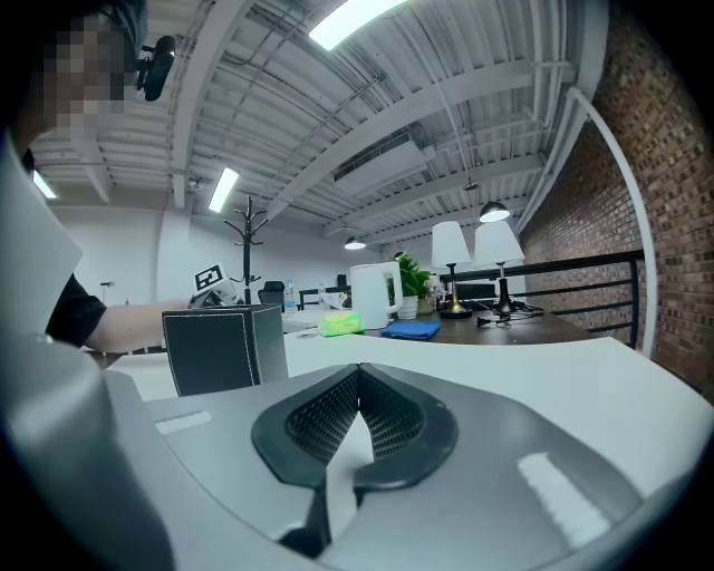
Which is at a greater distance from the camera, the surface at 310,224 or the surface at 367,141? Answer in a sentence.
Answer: The surface at 310,224 is farther.
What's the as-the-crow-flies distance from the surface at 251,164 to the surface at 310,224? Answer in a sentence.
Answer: I'd say 7.6 ft.
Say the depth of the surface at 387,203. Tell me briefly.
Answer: About 11.4 ft.
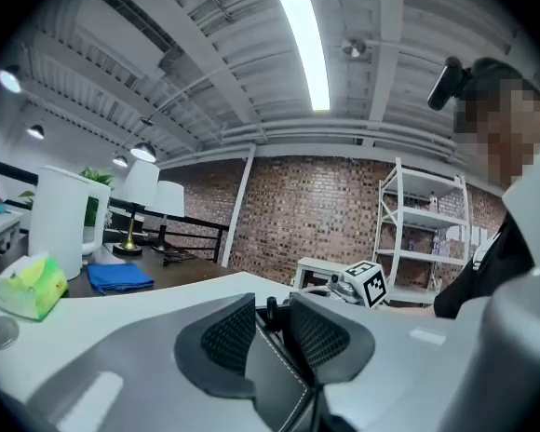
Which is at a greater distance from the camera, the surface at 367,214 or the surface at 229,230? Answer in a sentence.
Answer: The surface at 229,230 is farther.
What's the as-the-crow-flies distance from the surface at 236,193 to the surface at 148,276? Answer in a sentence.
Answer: I'd say 7.9 ft.
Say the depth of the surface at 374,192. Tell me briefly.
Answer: About 5.6 ft.
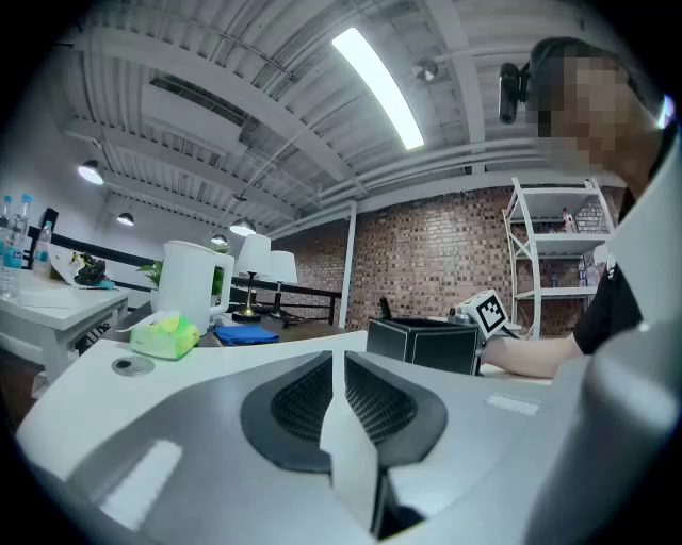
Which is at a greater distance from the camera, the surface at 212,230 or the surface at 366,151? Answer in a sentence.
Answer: The surface at 212,230 is farther.
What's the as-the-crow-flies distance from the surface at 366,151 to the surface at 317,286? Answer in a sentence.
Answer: I'd say 8.1 ft.
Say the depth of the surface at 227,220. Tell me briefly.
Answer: About 13.6 ft.
